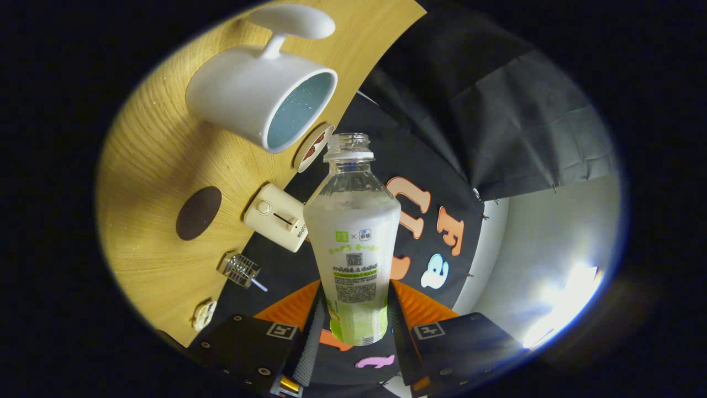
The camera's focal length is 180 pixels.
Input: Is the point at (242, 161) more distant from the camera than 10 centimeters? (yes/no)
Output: yes
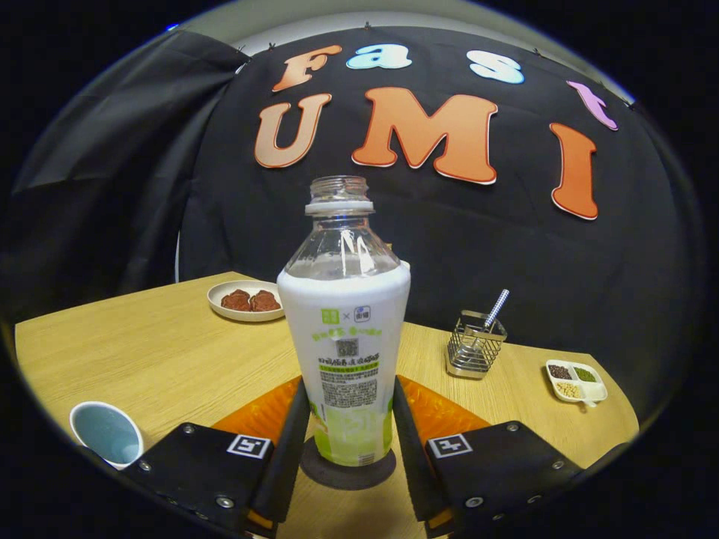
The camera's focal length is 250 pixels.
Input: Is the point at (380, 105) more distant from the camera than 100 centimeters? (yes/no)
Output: no
